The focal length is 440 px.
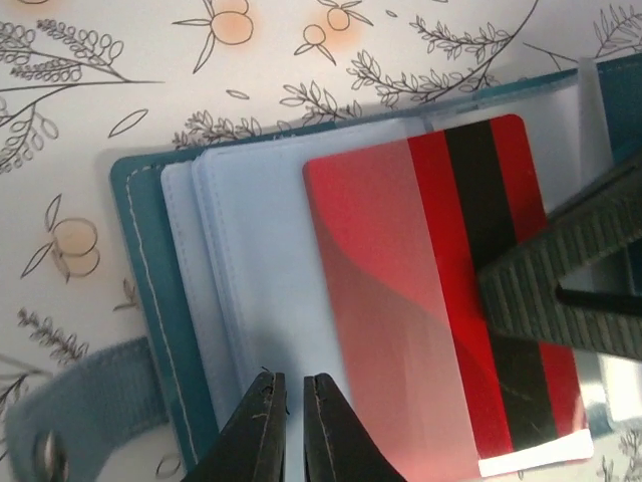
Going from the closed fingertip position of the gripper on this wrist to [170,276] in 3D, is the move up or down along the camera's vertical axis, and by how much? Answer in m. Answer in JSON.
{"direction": "up", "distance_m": 0.026}

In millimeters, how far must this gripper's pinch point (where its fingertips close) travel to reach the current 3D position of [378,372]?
21

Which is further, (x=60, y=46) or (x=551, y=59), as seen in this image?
(x=551, y=59)

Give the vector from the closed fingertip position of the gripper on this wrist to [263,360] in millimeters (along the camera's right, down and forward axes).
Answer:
(-8, -7, 2)

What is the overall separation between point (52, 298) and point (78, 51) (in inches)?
2.29

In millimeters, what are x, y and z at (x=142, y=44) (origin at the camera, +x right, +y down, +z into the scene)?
(-44, -48, 103)

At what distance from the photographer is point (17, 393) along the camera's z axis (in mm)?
90

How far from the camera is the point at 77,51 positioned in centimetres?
9.8

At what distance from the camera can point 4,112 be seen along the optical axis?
0.092 meters

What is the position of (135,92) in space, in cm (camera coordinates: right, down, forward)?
(-4.5, -3.6, 10.2)

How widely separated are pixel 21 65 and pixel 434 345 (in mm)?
117

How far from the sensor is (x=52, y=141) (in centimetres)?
9.5

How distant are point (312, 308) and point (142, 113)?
6.2 centimetres

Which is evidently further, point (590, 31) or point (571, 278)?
point (590, 31)

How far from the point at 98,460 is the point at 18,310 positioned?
3.7 centimetres

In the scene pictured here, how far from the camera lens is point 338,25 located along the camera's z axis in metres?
0.121

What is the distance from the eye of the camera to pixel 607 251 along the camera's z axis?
94mm

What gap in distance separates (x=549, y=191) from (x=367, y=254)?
0.057 meters

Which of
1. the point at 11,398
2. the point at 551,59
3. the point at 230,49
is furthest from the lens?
the point at 551,59

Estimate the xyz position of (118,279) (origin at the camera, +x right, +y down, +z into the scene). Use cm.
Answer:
(-4.7, 0.9, 9.8)

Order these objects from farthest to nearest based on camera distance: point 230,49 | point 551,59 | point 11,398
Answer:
point 551,59 → point 230,49 → point 11,398

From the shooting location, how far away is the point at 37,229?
9.3 cm

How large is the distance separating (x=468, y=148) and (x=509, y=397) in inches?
2.40

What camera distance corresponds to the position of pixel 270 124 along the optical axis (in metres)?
0.113

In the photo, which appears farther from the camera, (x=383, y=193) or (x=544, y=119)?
(x=544, y=119)

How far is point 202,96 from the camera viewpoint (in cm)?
10.7

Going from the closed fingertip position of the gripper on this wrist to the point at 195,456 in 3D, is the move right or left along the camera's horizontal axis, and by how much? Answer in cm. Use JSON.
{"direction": "left", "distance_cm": 2.4}
